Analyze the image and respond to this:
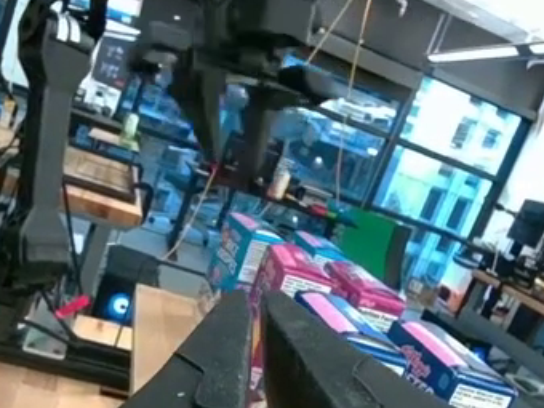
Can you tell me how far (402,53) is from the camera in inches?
188.91

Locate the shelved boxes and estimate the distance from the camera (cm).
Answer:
(344, 309), 30.8 cm

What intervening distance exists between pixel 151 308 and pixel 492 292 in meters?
3.622

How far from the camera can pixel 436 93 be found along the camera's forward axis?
4.964m

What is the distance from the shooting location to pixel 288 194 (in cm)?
431.3

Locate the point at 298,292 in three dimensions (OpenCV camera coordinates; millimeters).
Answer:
(17, 62, 365)

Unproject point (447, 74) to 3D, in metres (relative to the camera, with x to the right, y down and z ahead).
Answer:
(1.573, -1.174, 4.944)

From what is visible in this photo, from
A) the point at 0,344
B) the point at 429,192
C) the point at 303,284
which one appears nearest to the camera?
the point at 303,284

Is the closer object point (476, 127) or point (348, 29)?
point (348, 29)

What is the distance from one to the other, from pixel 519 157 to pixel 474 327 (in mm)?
2183

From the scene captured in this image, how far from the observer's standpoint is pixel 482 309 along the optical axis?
12.352ft

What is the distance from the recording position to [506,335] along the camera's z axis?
138.49 inches

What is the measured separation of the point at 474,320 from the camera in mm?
3638

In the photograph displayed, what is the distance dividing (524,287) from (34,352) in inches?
142.31

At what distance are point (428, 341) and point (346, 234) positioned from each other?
4.618m

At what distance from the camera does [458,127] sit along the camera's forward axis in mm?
5040

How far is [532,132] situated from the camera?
514.9cm

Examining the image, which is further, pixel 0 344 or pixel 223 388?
pixel 0 344
